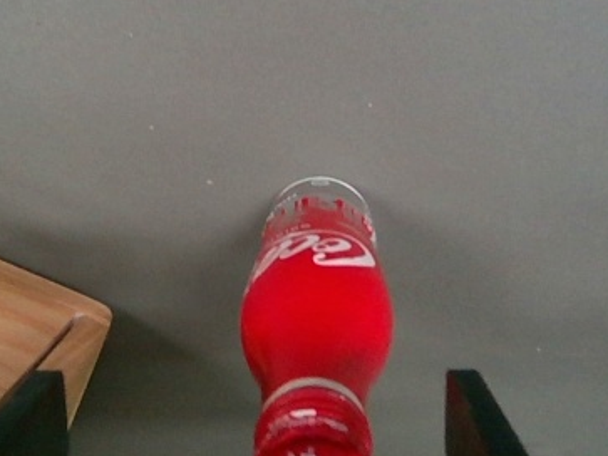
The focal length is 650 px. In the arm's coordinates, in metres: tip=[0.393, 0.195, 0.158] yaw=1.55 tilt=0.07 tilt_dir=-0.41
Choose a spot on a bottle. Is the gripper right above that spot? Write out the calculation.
Bottle: pixel (315, 347)
Spot straight below the gripper: (264, 295)
Offset right in the picture ≈ 0.016 m
Offset up in the picture ≈ -0.007 m
Picture right, in the arm's axes = (cos(yaw), sin(yaw)) = (cos(1.55), sin(1.55)) = (0.021, 1.000)
Picture up, in the arm's axes = (-sin(yaw), cos(yaw)) = (-1.000, 0.021)
Move = offset right × picture right + offset up × picture up = 0.016 × (0.021, 1.000) + (-0.007) × (-1.000, 0.021) = (0.007, 0.016) m
New position = tip + move = (0.393, 0.195) + (0.007, 0.016) = (0.400, 0.211) m
Distance to move = √(0.007² + 0.016²) = 0.017 m
Lined up (within 0.02 m)? 0.017 < 0.02, so yes
